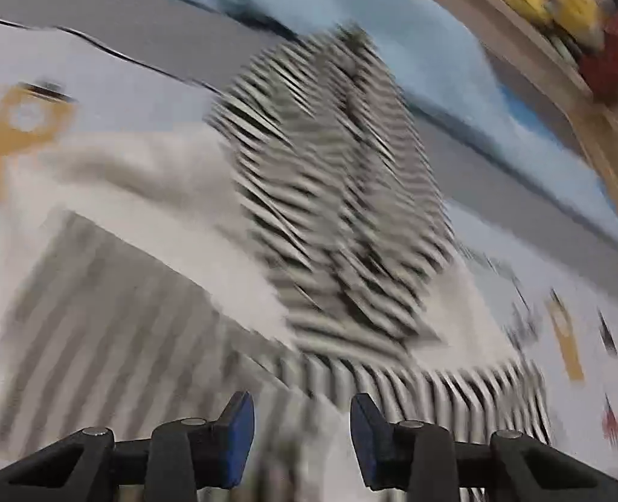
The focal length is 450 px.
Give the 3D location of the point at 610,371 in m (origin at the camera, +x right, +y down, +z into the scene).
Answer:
(0.464, 0.172, 0.554)

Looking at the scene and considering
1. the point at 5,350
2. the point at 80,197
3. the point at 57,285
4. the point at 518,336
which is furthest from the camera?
the point at 518,336

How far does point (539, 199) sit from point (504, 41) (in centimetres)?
63.3

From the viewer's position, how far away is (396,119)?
48.2cm

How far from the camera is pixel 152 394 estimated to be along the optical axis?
215mm

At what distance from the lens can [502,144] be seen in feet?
2.155

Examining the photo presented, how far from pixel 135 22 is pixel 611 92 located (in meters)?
1.354

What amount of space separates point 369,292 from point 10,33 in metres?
0.400

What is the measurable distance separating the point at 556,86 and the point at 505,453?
55.44 inches

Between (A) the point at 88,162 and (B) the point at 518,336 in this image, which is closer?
(A) the point at 88,162

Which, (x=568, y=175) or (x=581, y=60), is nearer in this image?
(x=568, y=175)

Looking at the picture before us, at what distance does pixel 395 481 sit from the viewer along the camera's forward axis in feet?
0.302

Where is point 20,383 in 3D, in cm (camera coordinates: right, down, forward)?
(-14.3, 6.2, 18.0)

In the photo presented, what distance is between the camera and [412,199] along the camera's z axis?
42.0cm

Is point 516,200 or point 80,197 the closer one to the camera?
point 80,197

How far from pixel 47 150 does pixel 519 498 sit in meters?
0.318

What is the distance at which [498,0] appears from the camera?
3.220 ft

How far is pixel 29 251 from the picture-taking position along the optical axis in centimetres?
21.6

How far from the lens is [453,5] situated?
1.006 metres

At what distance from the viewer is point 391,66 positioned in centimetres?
56.5

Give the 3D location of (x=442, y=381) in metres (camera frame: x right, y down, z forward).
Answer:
(0.109, 0.104, 0.340)

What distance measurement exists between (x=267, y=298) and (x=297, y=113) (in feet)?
0.666

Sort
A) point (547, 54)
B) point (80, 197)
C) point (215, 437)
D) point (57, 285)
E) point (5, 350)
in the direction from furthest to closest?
point (547, 54), point (80, 197), point (57, 285), point (5, 350), point (215, 437)
